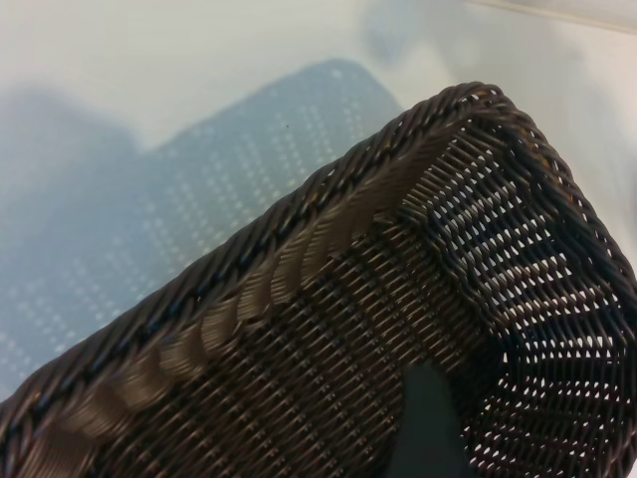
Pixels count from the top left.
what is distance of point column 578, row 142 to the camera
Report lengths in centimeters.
About 31.3cm from the camera.
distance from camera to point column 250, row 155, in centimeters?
It's roughly 23.6cm from the lens.
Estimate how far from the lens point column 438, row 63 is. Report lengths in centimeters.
27.5cm.
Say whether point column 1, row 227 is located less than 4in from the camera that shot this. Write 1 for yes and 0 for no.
0
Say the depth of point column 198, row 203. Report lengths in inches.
8.9in, roughly.
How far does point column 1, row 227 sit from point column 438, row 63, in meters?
Close to 0.218m.
